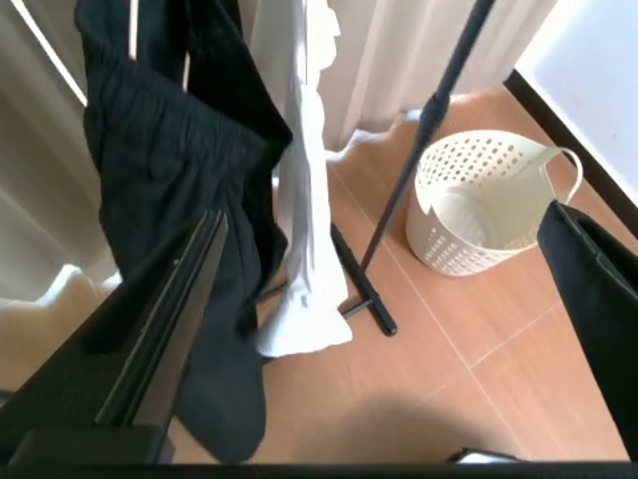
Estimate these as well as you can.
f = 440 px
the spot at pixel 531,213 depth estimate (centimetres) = 118.2
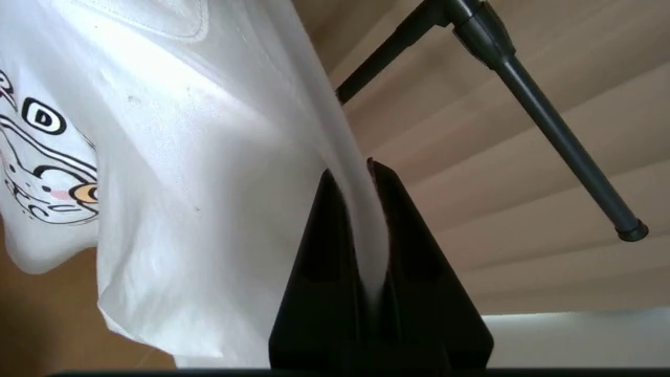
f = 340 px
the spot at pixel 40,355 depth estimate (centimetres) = 85.3
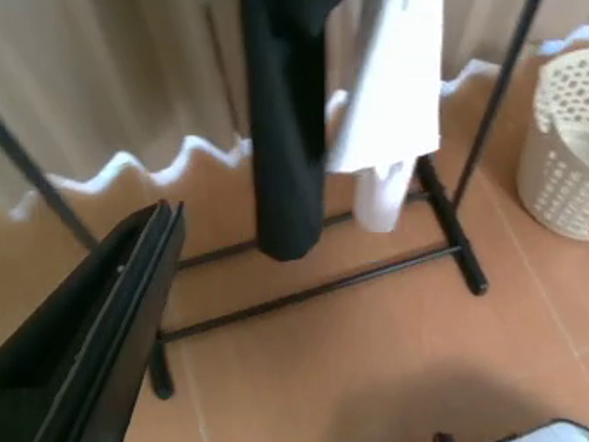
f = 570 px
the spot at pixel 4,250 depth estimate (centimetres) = 138.3
